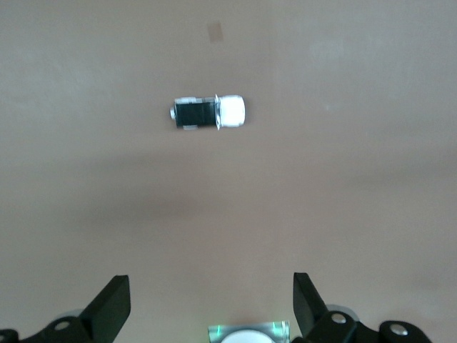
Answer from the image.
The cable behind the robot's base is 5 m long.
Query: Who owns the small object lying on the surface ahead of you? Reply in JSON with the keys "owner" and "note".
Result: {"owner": null, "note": "The photo can't show who owns the object."}
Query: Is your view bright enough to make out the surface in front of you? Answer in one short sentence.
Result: Yes, the surface is lit well enough to see clearly.
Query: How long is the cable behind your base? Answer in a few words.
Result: 5 m long.
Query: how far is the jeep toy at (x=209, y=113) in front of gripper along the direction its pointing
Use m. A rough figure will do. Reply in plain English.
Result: The forward offset of the jeep toy at (x=209, y=113) from the gripper's fingertips along the gripper's pointing direction is 0.35 m.
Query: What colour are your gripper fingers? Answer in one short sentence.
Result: My gripper fingers are black.
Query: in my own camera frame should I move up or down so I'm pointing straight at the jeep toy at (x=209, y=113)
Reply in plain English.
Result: For pointing at the jeep toy at (x=209, y=113), the required shift in the wrist image is up.
